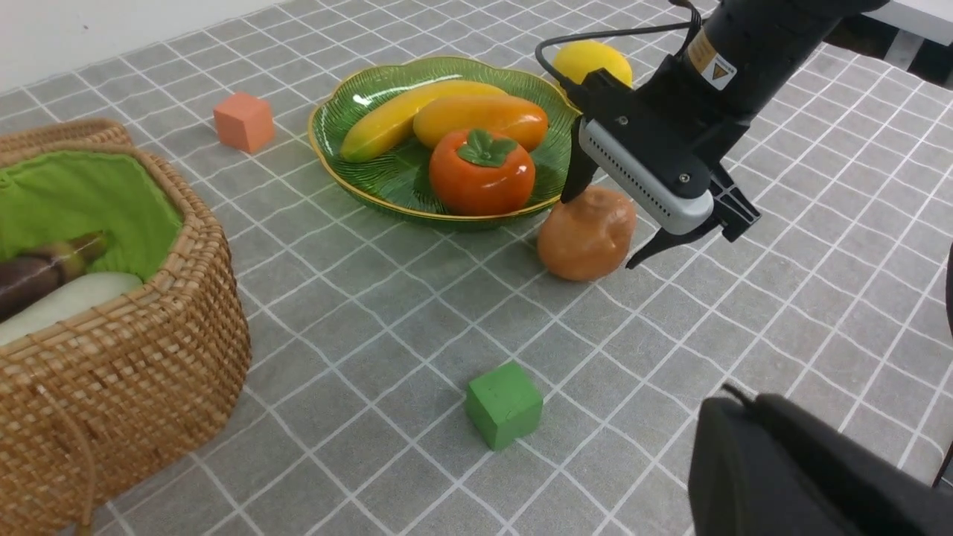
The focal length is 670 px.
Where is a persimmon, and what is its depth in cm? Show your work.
Position in the image: (481, 164)
Endpoints: (429, 172), (534, 172)
Size in pixels = 534 − 429 = 105 px
Physical size ≈ 8.4 cm
Depth = focal length × physical size / size in pixels = 670 × 8.4 / 105 = 53.6 cm
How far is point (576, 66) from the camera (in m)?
0.661
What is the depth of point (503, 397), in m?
0.408
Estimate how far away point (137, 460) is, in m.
0.369
